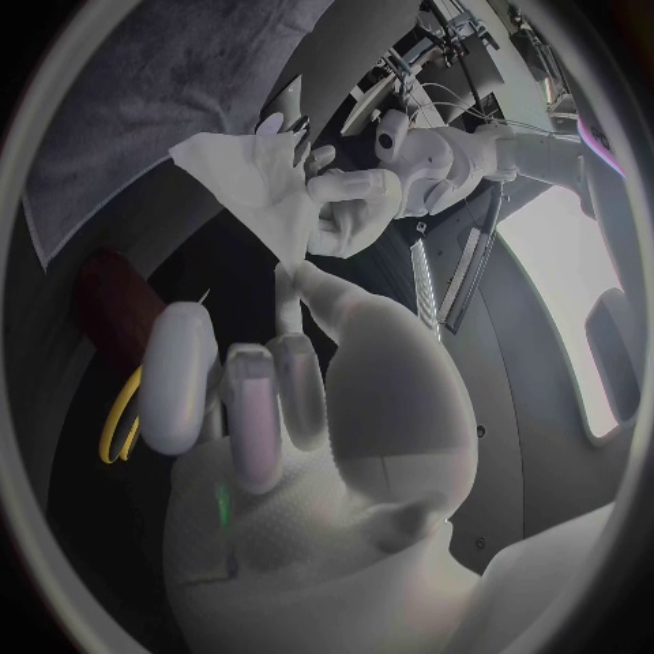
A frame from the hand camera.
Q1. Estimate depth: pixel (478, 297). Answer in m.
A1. 1.422

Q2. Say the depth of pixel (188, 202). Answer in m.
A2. 0.219

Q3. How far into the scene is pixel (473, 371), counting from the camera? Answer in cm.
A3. 126.0

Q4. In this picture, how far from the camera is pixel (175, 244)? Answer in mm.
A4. 251

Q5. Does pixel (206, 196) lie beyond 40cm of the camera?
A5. No.

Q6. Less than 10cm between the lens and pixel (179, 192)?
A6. No.

